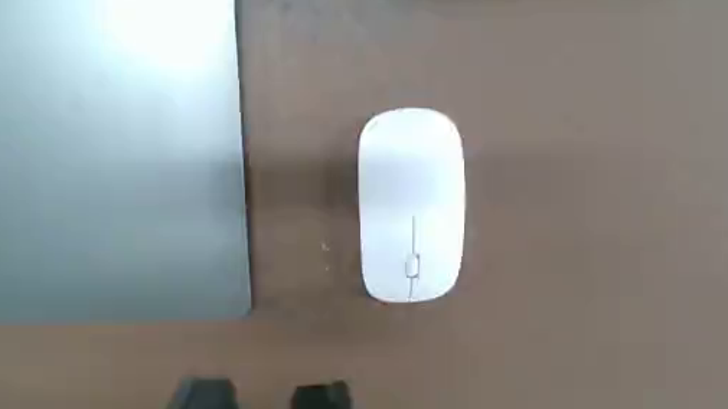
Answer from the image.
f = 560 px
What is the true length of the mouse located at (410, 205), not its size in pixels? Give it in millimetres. 111 mm
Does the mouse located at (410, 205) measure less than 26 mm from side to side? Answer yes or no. No
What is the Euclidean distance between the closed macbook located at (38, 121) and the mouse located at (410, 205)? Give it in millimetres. 209 mm
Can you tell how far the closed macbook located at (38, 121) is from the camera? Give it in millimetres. 302 mm
